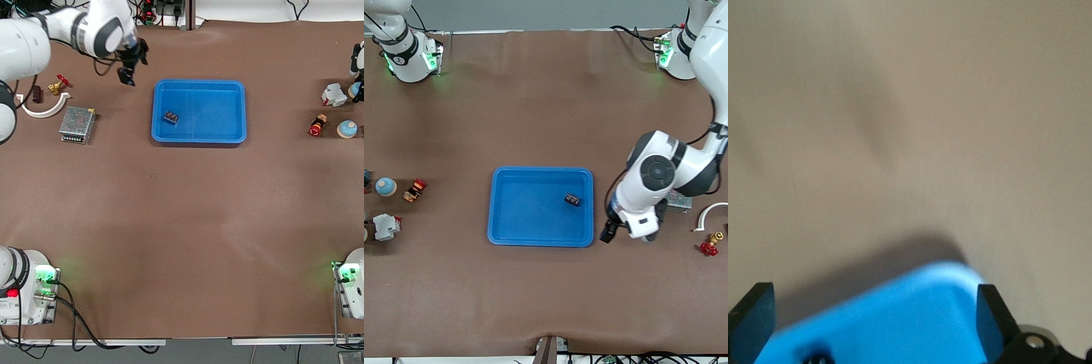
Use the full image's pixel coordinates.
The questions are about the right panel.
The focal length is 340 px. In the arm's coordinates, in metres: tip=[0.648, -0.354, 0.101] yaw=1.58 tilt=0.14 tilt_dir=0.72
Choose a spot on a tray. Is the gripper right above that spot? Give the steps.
Tray: at (904, 320)
Going straight down, the gripper lands at: (871, 227)
Error right in the picture ≈ 0.025 m
Error up in the picture ≈ -0.082 m
Picture right, in the arm's axes = (cos(yaw), sin(yaw)) = (cos(1.58), sin(1.58)) = (-0.009, 1.000)
Picture up, in the arm's axes = (-sin(yaw), cos(yaw)) = (-1.000, -0.009)
Move = error right * picture right + error up * picture up = 0.025 * (-0.009, 1.000) + (-0.082) * (-1.000, -0.009) = (0.082, 0.026) m
Target = tip + move = (0.648, -0.354) + (0.082, 0.026) = (0.730, -0.328) m
Distance to move = sqrt(0.082^2 + 0.026^2) = 0.086 m
Lined up (within 0.02 m)? 0.086 >= 0.02, so no
